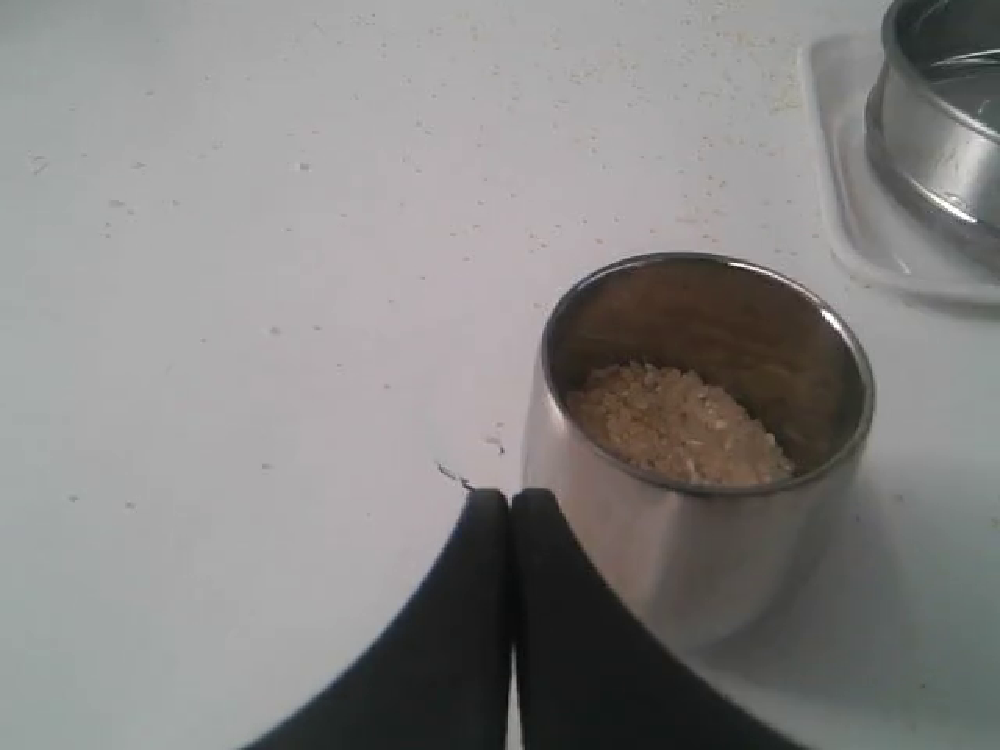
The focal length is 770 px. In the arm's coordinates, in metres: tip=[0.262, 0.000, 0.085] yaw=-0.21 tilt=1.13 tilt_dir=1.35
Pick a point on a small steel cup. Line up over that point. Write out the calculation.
Small steel cup: pixel (696, 558)
Spot straight below the gripper: (496, 729)
Offset right in the image ≈ 0.037 m
Offset up in the image ≈ 0.013 m
Image right, in the arm's axes = (cos(yaw), sin(yaw)) = (cos(-0.21), sin(-0.21)) = (0.978, -0.208)
Image up, in the arm's axes = (-sin(yaw), cos(yaw)) = (0.208, 0.978)
Move = offset right · image right + offset up · image up = 0.037 · (0.978, -0.208) + 0.013 · (0.208, 0.978) = (0.039, 0.005) m
Goal = tip + move = (0.262, 0.000) + (0.039, 0.005) = (0.301, 0.005) m
Length of the move = √(0.039² + 0.005²) = 0.039 m
Lined up to begin with (within 0.02 m)? 0.039 ≥ 0.02, so no
